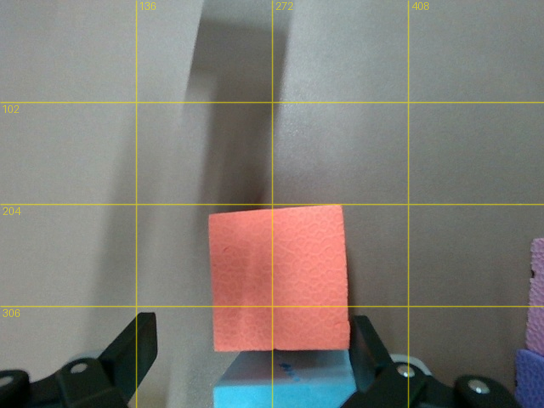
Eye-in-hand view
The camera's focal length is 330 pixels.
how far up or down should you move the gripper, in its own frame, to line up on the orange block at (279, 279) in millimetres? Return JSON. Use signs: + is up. {"up_mm": 35}
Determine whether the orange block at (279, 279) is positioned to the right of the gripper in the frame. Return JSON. {"value": true}
